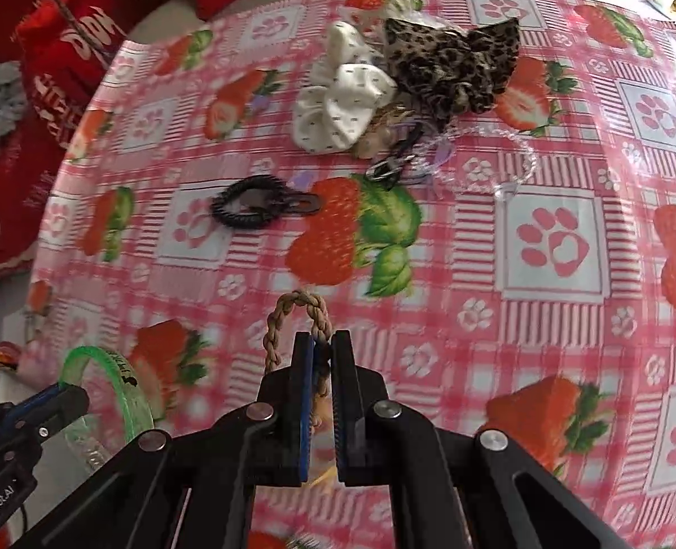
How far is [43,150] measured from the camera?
2.301ft

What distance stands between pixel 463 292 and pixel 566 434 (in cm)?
10.7

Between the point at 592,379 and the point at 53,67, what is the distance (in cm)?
107.2

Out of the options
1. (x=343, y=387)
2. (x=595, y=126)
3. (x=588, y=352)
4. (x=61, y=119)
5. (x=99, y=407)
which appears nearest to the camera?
(x=343, y=387)

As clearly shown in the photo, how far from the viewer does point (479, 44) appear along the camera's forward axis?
19.6 cm

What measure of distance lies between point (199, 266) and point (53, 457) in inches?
10.87

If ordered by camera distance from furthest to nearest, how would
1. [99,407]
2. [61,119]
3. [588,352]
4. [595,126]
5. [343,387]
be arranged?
[61,119], [99,407], [595,126], [588,352], [343,387]

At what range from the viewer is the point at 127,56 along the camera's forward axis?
37.4cm

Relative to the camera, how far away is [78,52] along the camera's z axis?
54.6 cm

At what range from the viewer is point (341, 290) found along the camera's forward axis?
0.209 meters

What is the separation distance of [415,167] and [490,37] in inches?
4.95

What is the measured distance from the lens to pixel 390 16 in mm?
207

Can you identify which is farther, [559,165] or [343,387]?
[559,165]

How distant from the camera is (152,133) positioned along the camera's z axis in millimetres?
317

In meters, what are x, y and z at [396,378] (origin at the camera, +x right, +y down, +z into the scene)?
(0.033, 0.058, 0.186)

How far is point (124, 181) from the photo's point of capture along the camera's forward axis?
306mm

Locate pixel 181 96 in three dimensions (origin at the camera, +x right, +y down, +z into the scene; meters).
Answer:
(-0.172, -0.197, 0.321)

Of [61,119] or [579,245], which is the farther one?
[61,119]

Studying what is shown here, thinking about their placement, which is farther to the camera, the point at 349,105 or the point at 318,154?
the point at 318,154

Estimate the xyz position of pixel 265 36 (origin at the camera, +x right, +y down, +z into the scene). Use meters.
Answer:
(-0.077, -0.261, 0.311)

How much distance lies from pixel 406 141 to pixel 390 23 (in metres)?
0.087

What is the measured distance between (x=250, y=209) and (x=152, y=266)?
0.104m

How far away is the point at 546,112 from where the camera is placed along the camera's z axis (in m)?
0.201
